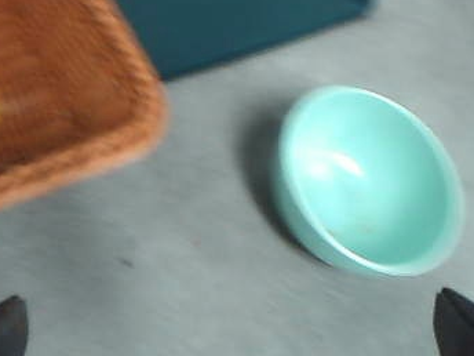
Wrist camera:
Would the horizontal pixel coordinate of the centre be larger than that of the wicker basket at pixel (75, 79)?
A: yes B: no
A
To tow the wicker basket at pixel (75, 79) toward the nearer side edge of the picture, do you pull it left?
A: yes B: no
A
